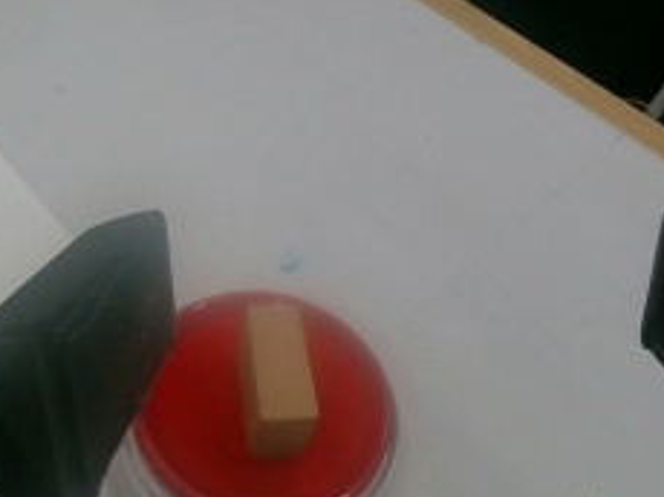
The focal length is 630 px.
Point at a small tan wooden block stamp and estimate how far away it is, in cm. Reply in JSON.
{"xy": [275, 377], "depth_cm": 16.0}
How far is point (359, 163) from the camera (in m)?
0.301
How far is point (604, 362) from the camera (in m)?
0.256
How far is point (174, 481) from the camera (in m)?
0.157
